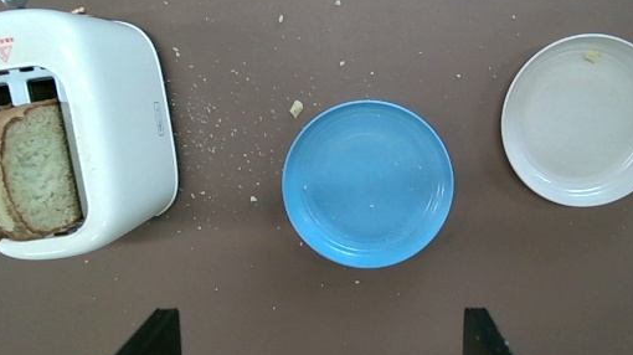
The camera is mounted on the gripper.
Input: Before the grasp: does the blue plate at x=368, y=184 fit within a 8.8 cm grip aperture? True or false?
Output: False.
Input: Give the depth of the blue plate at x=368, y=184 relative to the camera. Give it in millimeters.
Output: 572 mm, roughly.
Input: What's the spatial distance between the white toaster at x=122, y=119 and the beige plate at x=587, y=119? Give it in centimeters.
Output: roughly 50.1 cm
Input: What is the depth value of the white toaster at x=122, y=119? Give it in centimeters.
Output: The depth is 45.1 cm.
